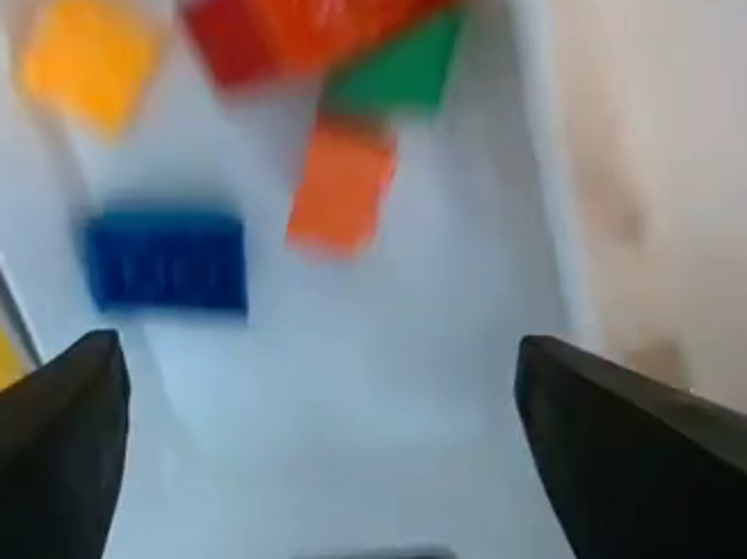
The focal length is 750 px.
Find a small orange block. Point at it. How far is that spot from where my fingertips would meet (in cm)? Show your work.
Where the fingertips would meet: pixel (338, 365), depth: about 10.9 cm
Small orange block: pixel (350, 154), depth: about 19.6 cm
Ahead = object depth - fingertip depth = 19.6 - 10.9 = 8.7 cm
Right of the fingertips: about 1.2 cm
Down from the fingertips: about -4.1 cm
Distance = sqrt(ahead^2 + right^2 + down^2) = sqrt(8.7^2 + 1.2^2 + (-4.1)^2) = 9.7 cm
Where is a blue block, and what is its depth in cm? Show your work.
Location: (163, 254)
Edges: (85, 259), (242, 262)
Apparent span = sqrt((242 - 85)^2 + (262 - 259)^2) = 157 px
True span: about 4.8 cm
Depth = focal length * true span / apparent span = 750 * 4.8 / 157 = 22.9 cm
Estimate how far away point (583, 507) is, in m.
0.092
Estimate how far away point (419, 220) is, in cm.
23.4
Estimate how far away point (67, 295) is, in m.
0.222
